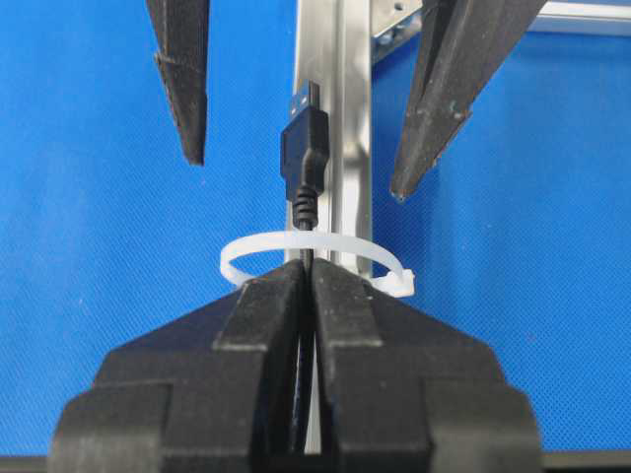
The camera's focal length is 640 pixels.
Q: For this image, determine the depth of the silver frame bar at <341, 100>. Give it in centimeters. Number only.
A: 24.3
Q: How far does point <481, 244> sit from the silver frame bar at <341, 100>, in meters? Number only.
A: 0.076
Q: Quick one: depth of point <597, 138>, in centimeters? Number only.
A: 26.4
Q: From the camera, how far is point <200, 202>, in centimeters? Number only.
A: 24.7
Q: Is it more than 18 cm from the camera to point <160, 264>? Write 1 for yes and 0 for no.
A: 1
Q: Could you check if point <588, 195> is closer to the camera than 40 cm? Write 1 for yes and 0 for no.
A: 1
